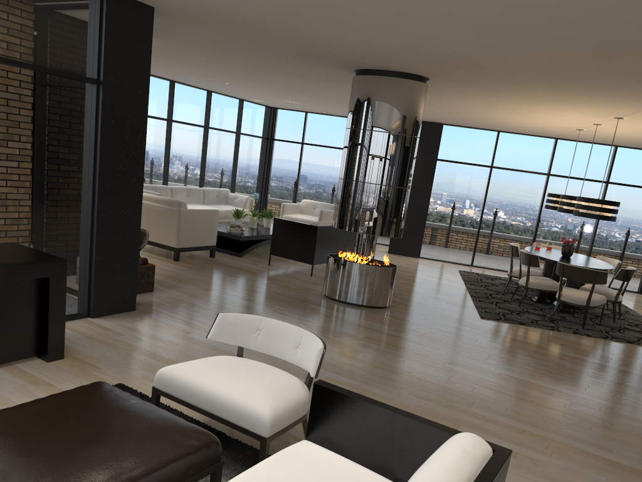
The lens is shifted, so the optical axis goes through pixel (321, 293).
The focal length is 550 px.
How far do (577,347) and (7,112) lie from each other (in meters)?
6.04

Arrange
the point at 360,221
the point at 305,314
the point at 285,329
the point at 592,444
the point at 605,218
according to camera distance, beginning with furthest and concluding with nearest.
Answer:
the point at 605,218 → the point at 360,221 → the point at 305,314 → the point at 592,444 → the point at 285,329

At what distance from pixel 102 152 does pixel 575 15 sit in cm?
369

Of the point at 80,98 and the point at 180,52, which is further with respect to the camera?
the point at 180,52

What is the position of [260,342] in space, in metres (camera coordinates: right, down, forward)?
(-0.37, 0.29, 3.37)

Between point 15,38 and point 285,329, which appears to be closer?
point 285,329

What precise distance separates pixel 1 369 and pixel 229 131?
890 centimetres

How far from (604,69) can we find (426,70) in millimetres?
1784

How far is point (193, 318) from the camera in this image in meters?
5.41

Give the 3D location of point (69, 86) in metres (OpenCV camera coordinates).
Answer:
(-2.00, -1.66, 4.42)

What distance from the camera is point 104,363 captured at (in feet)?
13.3

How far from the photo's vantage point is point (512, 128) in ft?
33.4

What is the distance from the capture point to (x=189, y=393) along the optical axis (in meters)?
2.91

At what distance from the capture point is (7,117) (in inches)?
160

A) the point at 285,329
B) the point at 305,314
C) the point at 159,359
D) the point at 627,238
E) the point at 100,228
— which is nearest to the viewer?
the point at 285,329

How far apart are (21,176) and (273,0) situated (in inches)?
91.8

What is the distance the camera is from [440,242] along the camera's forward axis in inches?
455

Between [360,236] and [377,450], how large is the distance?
189 inches

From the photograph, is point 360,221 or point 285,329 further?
point 360,221

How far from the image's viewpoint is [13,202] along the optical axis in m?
4.25

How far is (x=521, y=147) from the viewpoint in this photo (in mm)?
10897

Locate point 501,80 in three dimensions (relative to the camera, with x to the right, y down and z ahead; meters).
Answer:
(1.91, -2.26, 5.86)

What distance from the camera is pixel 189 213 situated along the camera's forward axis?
792 cm
